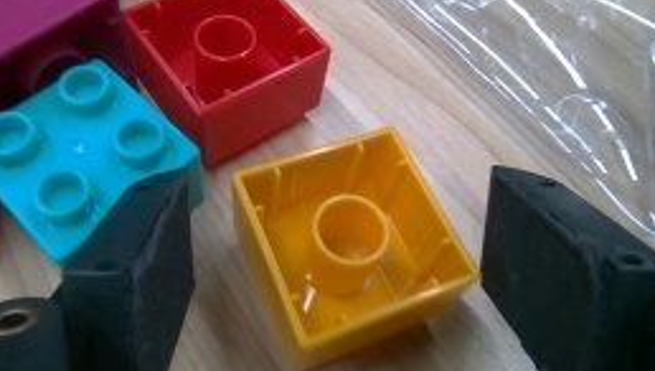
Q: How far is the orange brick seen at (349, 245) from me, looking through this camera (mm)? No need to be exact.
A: 104
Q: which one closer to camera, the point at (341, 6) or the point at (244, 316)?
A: point at (244, 316)
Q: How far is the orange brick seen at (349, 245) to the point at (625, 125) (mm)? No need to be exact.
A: 83
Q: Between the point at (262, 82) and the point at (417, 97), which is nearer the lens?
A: point at (262, 82)
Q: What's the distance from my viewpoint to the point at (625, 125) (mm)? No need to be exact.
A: 140
